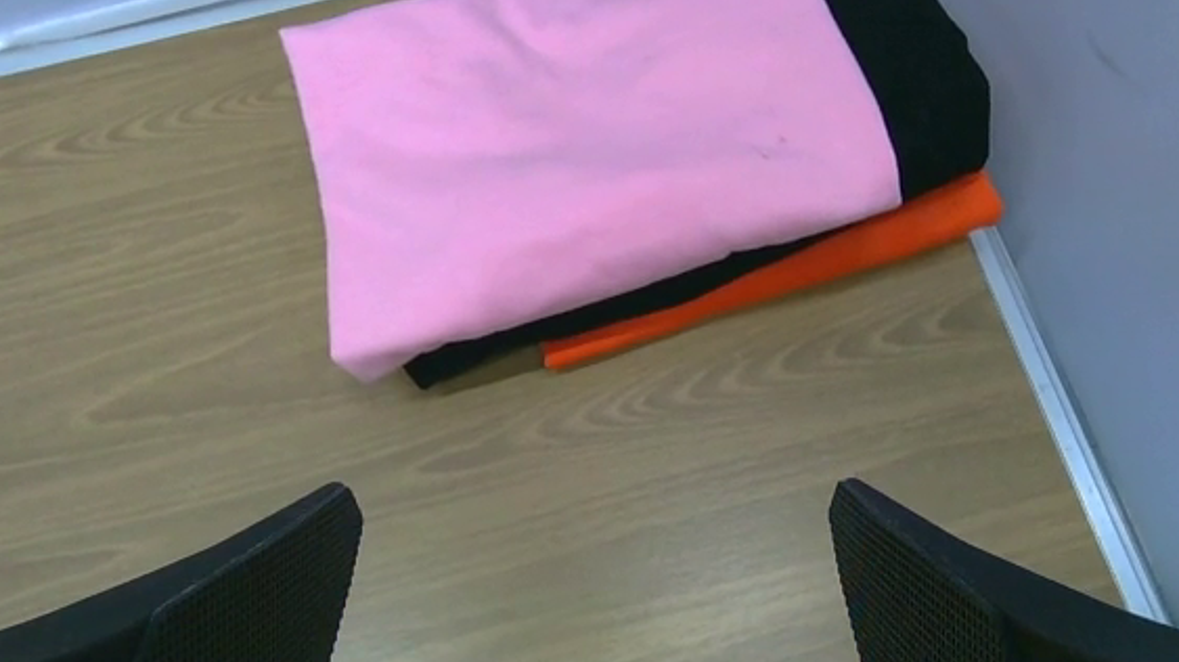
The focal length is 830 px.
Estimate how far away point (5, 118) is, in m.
0.475
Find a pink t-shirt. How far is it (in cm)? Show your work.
Location: (539, 149)
Edge pixels: (322, 206), (860, 67)
Apparent span = √((860 - 322)² + (206 - 67)²) = 556 px
Actual span ≈ 25.1 cm
Depth = focal length × actual span / apparent span = 830 × 25.1 / 556 = 37.5 cm
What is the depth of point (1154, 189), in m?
0.327
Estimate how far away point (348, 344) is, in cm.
35.5
